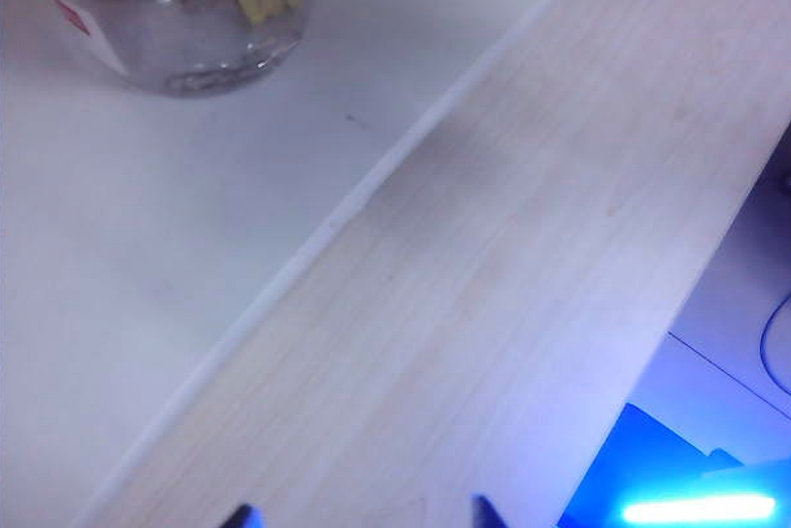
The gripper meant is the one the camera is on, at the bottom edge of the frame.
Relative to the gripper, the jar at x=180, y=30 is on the left.
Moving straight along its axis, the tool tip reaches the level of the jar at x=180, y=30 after 8.1 inches.
